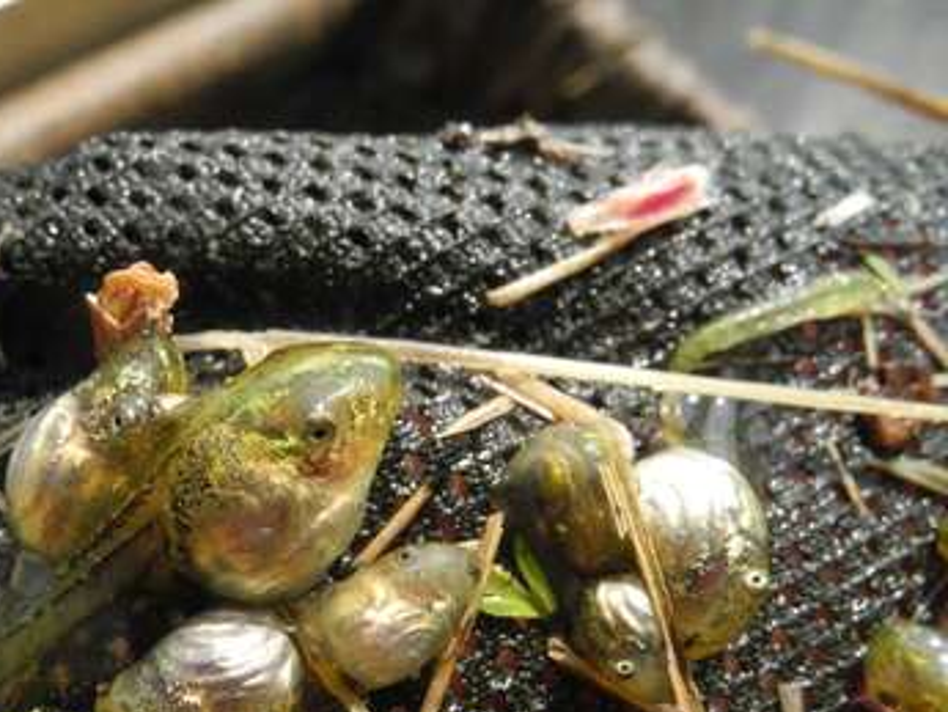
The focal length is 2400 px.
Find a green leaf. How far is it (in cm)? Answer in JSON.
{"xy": [784, 314], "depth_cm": 16.0}
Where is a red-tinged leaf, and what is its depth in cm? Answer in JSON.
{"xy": [644, 202], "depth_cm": 16.3}
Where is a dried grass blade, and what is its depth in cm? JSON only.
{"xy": [680, 677], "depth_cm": 14.8}
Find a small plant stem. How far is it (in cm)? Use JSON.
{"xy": [452, 655], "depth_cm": 14.8}
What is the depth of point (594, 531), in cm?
14.7
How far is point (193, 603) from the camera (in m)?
0.15
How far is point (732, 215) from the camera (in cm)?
16.4
